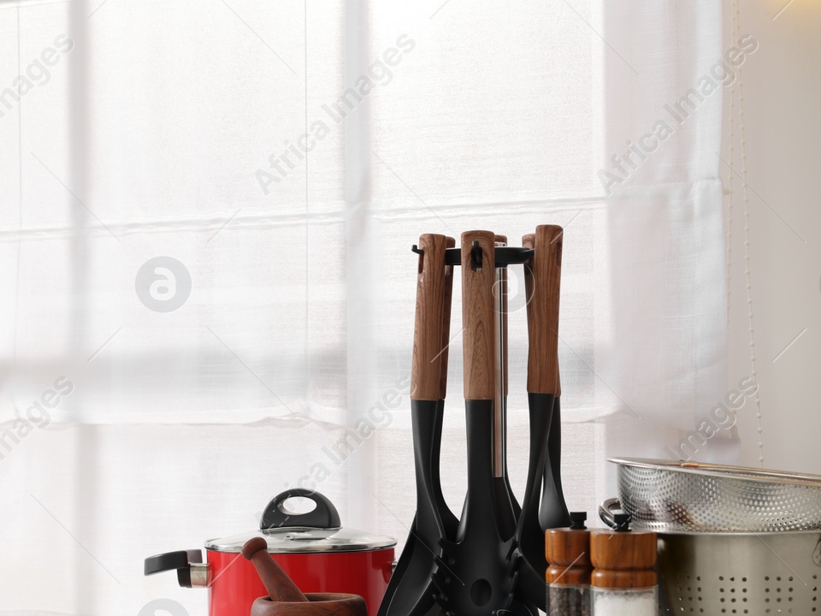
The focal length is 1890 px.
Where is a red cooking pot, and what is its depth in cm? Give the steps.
Location: (301, 563)
Endpoints: (145, 571), (392, 557)
Apparent span = √((392 - 145)² + (571 - 557)²) = 247 px
Physical span ≈ 20.5 cm
Distance from the camera = focal length × physical span / apparent span = 1890 × 20.5 / 247 = 156.9 cm
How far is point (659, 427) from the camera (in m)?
1.617
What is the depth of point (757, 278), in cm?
160.6
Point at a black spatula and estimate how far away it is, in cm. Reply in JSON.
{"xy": [485, 515], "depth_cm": 147.4}
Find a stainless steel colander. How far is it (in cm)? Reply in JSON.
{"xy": [743, 497], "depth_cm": 136.0}
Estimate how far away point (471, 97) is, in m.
1.694
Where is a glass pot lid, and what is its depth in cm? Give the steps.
Location: (304, 529)
Endpoints: (209, 540), (396, 540)
Apparent span = 396 - 209 = 187 px
Physical span ≈ 15.8 cm
Distance from the camera = focal length × physical span / apparent span = 1890 × 15.8 / 187 = 159.7 cm
